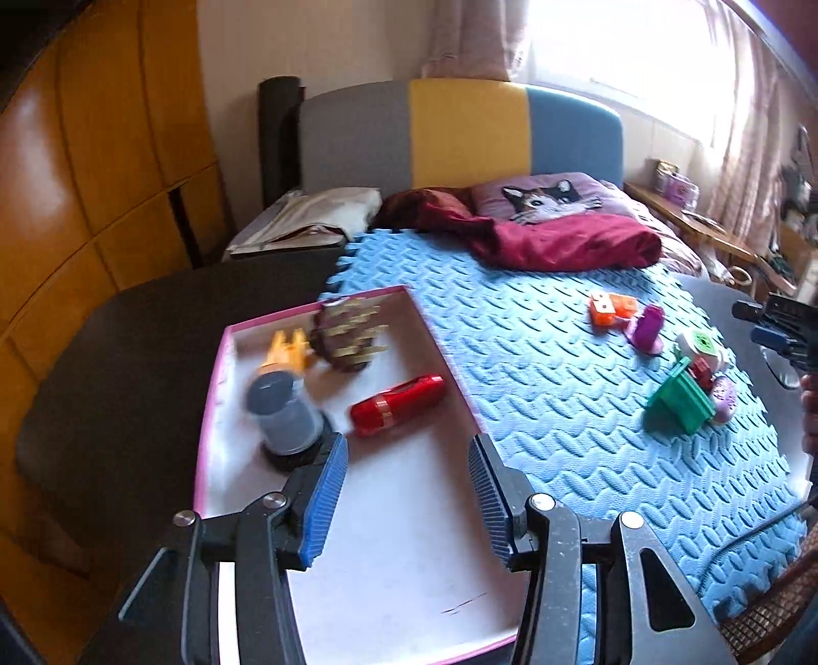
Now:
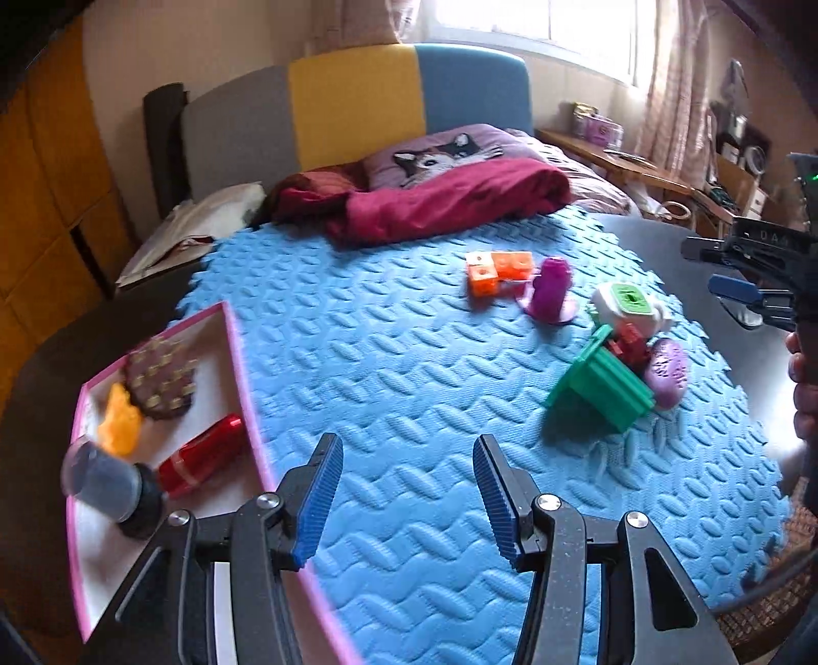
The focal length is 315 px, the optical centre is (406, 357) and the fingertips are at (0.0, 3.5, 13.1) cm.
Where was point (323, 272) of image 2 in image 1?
[476, 282]
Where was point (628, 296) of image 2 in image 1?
[701, 340]
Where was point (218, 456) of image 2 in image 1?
[414, 405]
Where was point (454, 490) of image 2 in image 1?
[591, 452]
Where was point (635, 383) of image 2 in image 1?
[704, 397]
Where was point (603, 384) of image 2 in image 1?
[684, 394]
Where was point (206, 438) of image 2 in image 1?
[410, 389]
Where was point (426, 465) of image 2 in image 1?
[573, 433]
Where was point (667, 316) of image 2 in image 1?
[726, 360]
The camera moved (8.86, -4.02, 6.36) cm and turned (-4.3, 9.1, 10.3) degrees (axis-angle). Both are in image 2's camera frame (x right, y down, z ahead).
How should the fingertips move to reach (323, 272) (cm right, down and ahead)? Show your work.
Same point in image 1: (476, 282)
Lens distortion: too large to triangulate
Depth by eye ≈ 29.7 cm
Right of the camera ≈ -8.2 cm
Down from the camera ≈ -8.4 cm
Offset = (right, down, depth) - fingertips = (-8.2, -8.4, 29.7) - (0.0, 3.5, 13.1) = (-8.2, -11.9, 16.6) cm
Between the fingers? no
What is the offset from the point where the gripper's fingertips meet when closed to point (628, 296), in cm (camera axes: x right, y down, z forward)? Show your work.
Same point in image 1: (701, 340)
Lens distortion: too large to triangulate
Depth by eye ≈ 19.7 cm
Right of the camera ≈ 17.3 cm
Down from the camera ≈ -4.7 cm
Offset = (right, down, depth) - fingertips = (17.3, -4.7, 19.7) - (0.0, 3.5, 13.1) = (17.3, -8.2, 6.6) cm
Between the fingers? no
